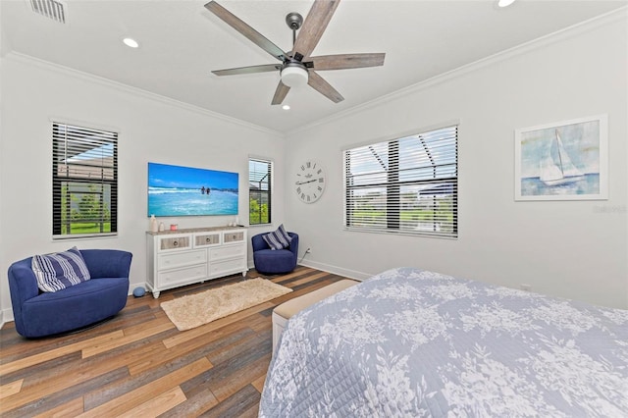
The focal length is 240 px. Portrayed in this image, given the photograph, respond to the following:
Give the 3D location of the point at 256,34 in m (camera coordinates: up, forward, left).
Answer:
(1.17, 1.60, 0.38)

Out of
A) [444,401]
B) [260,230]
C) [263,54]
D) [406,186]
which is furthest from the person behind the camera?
[260,230]

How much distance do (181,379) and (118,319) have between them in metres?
1.45

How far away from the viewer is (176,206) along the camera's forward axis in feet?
12.5

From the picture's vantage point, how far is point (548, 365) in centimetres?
92

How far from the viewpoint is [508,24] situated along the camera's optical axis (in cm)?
220

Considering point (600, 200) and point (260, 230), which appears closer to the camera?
point (600, 200)

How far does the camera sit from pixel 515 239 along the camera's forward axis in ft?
8.48

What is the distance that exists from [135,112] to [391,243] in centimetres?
420

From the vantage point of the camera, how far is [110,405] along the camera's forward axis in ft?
4.84

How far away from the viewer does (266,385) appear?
4.08ft

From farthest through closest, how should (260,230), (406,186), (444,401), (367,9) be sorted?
(260,230) → (406,186) → (367,9) → (444,401)

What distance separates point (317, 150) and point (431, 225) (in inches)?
97.7

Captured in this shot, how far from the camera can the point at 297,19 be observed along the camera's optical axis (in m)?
2.05

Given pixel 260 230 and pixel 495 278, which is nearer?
pixel 495 278

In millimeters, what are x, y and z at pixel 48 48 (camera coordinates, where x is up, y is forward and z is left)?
(1689, 2512, 2794)

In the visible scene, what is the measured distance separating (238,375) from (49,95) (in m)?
3.78

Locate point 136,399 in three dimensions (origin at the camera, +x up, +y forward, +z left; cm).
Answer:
(-122, 152, 113)

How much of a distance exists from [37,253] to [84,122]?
1.66 m

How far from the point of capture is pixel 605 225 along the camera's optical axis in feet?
7.04

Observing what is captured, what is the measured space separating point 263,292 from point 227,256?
1.04m

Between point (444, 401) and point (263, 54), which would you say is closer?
point (444, 401)

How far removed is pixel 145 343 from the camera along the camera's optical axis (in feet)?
7.00
